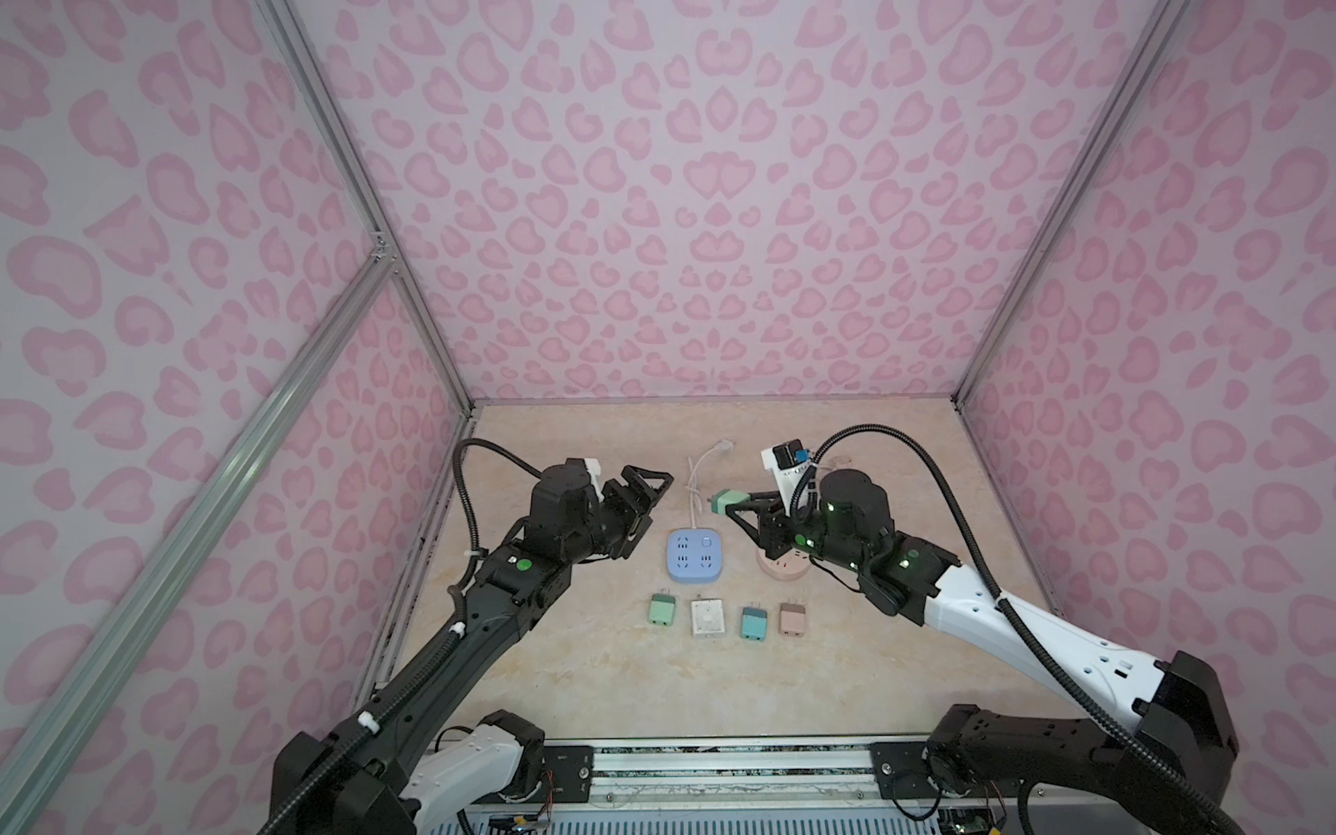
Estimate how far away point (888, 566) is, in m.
0.575
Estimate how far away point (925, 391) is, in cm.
126.0
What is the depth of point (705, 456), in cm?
107.4
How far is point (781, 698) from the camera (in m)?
0.822
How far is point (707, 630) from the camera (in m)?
0.857
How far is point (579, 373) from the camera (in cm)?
120.9
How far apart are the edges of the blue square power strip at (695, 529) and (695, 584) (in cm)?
9.8
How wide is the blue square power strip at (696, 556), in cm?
10.0
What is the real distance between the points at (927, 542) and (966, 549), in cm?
3.9
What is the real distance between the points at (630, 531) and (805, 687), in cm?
40.5
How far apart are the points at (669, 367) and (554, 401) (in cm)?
30.0
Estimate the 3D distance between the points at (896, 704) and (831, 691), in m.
0.100
